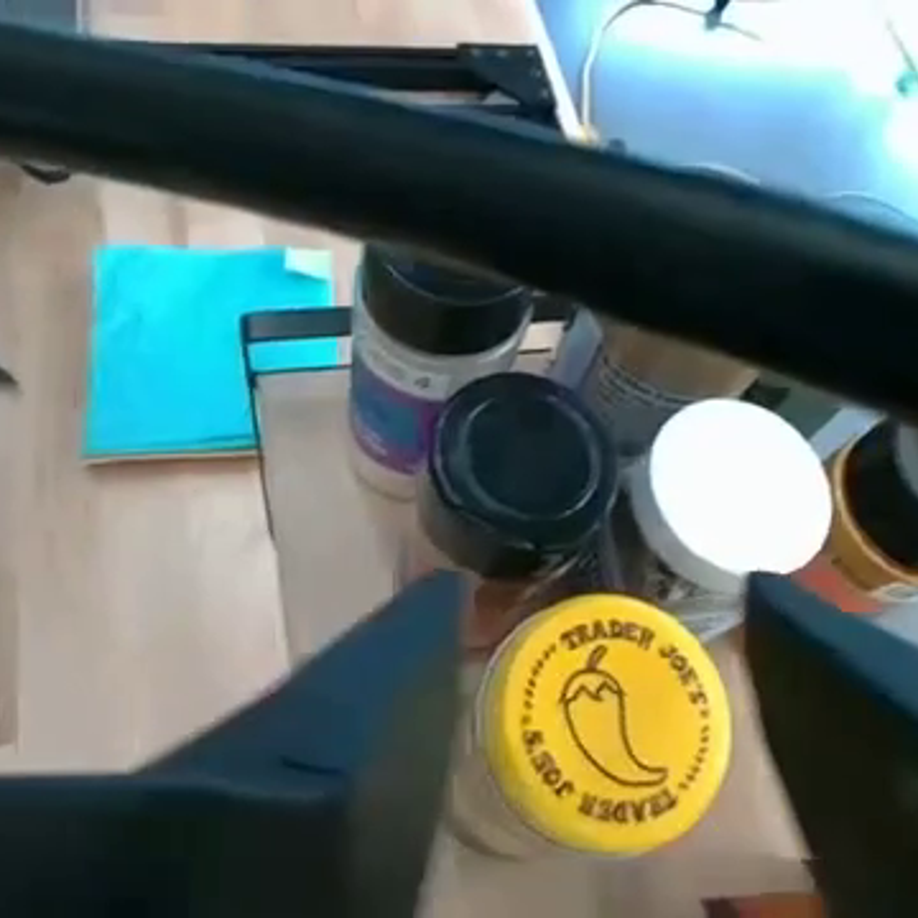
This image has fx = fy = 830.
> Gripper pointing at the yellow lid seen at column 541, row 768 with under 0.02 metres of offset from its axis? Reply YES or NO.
NO
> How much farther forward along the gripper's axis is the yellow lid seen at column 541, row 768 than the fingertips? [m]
0.023 metres
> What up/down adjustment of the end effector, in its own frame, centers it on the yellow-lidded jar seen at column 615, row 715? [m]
Down: 0.042 metres
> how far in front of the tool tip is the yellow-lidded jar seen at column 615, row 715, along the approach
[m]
0.031 metres
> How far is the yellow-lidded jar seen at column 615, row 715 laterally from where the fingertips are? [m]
Right: 0.005 metres
